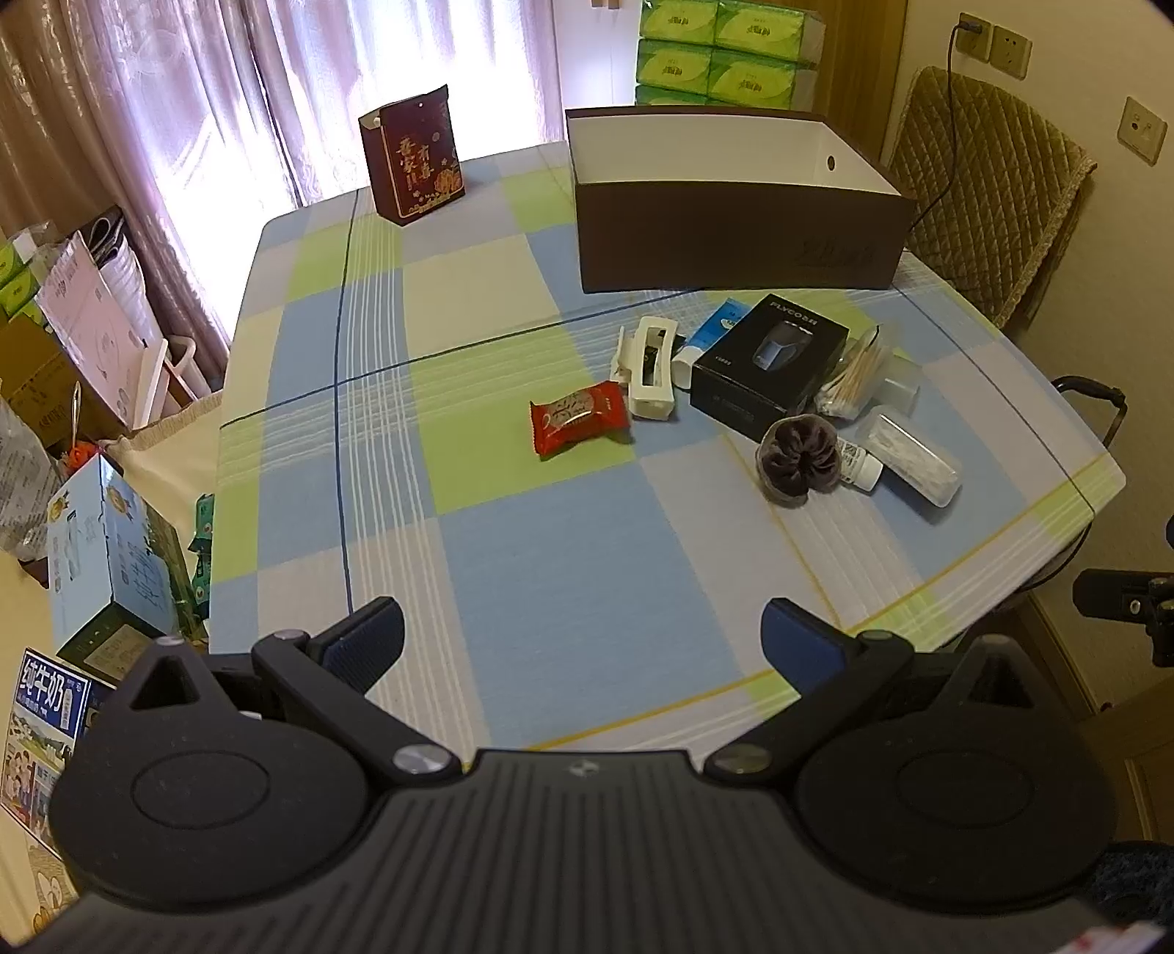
**Verify: width of the red candy wrapper seen at 588,412 > 0.8 inches? (yes/no)**
yes

